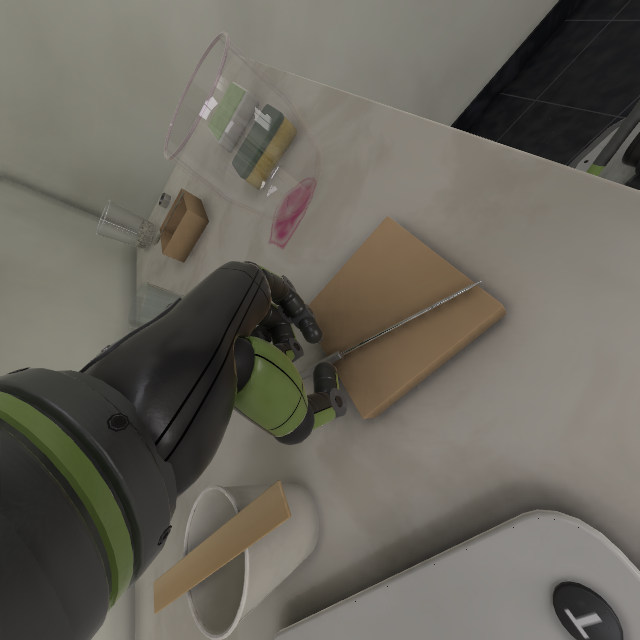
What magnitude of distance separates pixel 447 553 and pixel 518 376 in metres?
0.09

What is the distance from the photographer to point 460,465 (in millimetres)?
145

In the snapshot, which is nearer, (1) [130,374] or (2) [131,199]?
(1) [130,374]

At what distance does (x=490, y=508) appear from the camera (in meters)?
0.13

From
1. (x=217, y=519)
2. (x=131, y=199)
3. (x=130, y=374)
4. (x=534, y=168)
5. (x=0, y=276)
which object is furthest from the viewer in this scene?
(x=131, y=199)

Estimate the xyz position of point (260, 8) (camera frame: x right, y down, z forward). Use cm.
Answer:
(-15.4, -80.5, 67.4)

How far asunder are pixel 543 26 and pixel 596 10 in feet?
0.54

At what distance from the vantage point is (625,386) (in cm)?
11.3

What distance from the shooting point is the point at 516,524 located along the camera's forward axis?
112 mm

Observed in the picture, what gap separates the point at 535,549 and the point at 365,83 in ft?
3.92

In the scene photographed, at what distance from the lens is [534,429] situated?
0.423ft

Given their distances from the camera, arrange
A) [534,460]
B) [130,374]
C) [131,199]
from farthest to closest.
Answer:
1. [131,199]
2. [534,460]
3. [130,374]

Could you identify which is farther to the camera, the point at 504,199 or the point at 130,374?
the point at 504,199

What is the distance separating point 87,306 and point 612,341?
2.630ft

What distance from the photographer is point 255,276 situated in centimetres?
12.8

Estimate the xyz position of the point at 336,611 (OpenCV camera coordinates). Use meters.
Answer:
(0.010, 0.169, 0.151)

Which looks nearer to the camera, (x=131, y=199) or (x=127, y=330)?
(x=127, y=330)

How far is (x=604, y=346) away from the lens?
0.395 feet

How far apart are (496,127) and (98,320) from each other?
61.35 inches

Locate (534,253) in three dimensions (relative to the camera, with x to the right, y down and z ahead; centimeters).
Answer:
(12.0, -3.7, 14.6)

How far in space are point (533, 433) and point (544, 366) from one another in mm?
34

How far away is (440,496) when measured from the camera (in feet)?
0.48

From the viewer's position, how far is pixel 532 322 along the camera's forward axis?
140 millimetres
